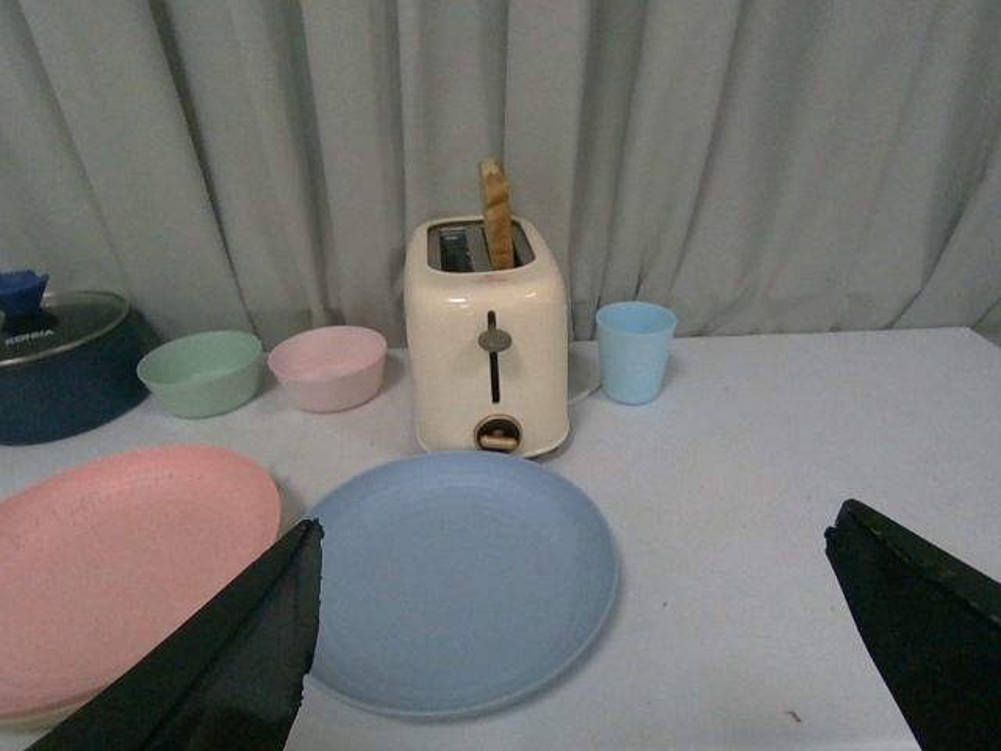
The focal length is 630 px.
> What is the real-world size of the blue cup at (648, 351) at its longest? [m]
0.105 m
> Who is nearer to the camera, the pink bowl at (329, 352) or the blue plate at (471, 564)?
The blue plate
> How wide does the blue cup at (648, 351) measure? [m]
0.064 m
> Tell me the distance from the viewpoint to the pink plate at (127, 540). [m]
0.464 m
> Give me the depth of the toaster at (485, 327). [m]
0.464 m
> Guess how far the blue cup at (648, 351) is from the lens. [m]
0.577 m
